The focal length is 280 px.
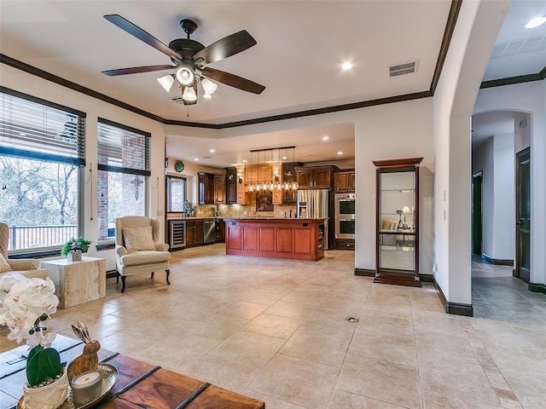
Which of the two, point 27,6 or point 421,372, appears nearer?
point 421,372

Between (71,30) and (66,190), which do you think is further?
(66,190)

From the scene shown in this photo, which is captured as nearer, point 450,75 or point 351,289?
point 450,75

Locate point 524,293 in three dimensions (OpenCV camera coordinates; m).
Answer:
(3.64, 1.29, 4.06)

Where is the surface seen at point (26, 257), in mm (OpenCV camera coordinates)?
(-3402, 734, 3861)

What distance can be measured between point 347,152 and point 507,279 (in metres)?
4.68

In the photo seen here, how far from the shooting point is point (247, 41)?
8.20 feet

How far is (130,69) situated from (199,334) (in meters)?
2.92

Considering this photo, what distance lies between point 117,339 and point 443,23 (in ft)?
15.0

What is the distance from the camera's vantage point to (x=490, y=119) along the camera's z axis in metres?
5.29

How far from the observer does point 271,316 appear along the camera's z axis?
320 cm

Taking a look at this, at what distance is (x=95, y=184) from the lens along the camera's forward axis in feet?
15.6

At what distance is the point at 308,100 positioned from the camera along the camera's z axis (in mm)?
5121

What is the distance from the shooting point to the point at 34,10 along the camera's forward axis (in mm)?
2801

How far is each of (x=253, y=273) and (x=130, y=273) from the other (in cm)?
212

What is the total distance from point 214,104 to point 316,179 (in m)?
4.53

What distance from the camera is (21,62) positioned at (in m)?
3.76

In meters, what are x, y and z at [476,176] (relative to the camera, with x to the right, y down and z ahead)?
(5.77, -0.79, 7.95)

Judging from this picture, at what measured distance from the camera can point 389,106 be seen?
495 centimetres

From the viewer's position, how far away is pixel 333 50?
137 inches

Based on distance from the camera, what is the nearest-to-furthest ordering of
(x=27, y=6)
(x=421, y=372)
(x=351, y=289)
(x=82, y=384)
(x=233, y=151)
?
(x=82, y=384) < (x=421, y=372) < (x=27, y=6) < (x=351, y=289) < (x=233, y=151)

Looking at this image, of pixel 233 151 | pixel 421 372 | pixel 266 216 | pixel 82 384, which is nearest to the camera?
pixel 82 384

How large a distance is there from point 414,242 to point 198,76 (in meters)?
4.14
